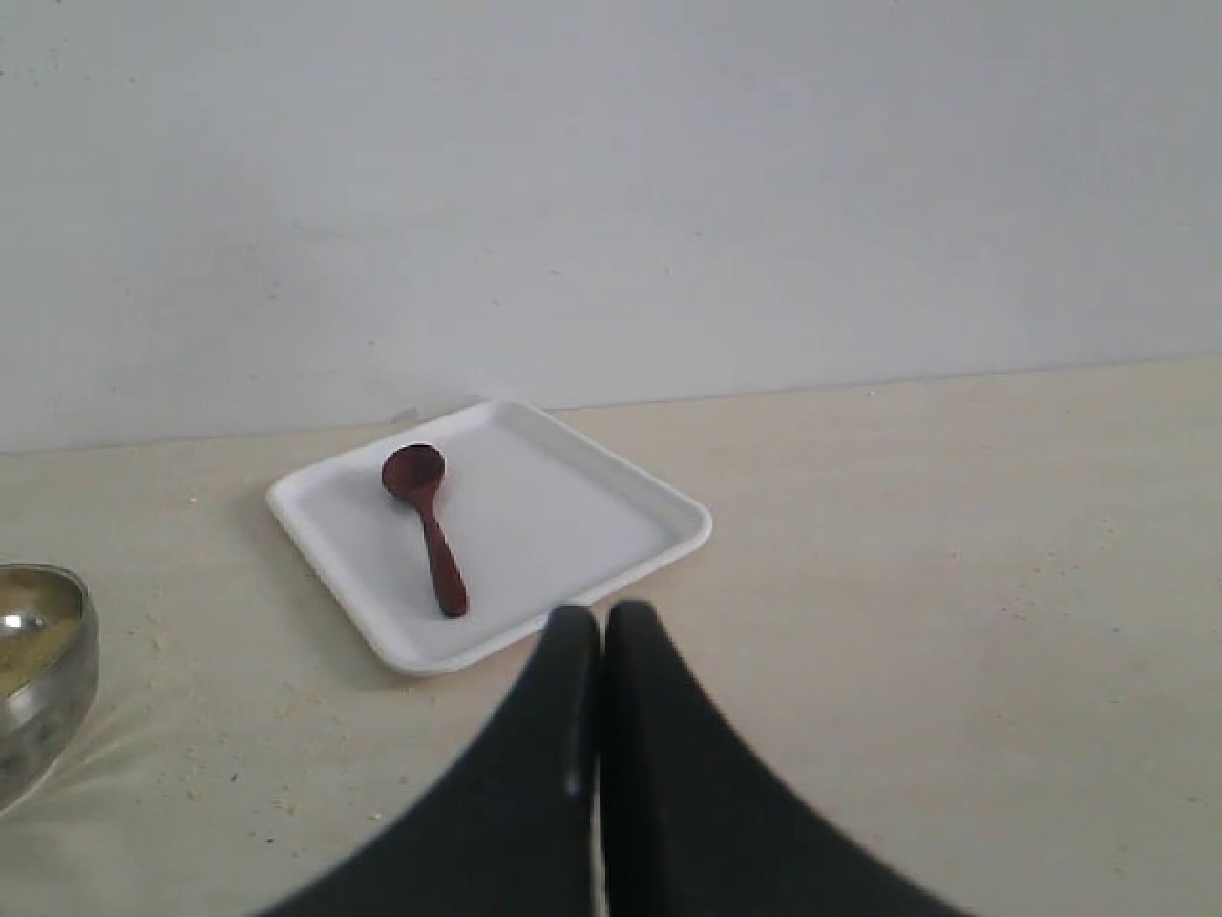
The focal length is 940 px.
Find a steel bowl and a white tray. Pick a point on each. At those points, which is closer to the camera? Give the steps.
Steel bowl: at (44, 707), depth ≈ 38.1 cm
White tray: at (554, 524), depth ≈ 55.4 cm
Depths: 38.1 < 55.4
Closer to the camera: steel bowl
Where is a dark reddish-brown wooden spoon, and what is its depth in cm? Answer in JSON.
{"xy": [413, 472], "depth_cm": 60.8}
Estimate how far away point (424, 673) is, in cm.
44.2
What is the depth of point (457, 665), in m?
0.440
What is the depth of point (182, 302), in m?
0.678
